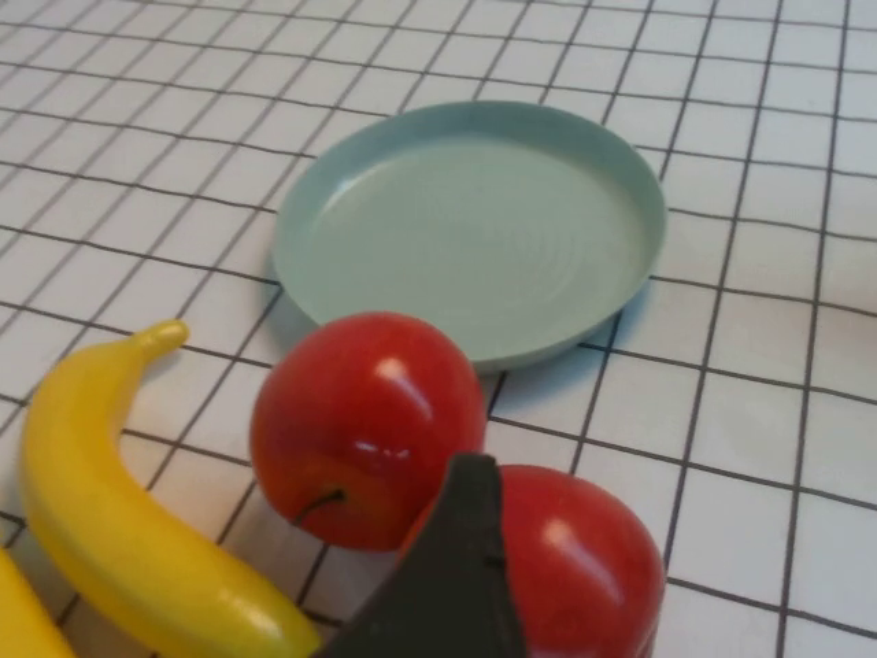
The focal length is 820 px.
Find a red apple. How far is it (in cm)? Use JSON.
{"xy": [363, 414], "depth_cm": 24.5}
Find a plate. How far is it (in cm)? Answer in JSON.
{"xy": [503, 222], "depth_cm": 39.3}
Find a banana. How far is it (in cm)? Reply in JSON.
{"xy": [181, 595], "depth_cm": 25.7}
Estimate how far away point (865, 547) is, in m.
0.28
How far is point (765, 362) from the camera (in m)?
0.33
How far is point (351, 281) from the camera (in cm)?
37.9
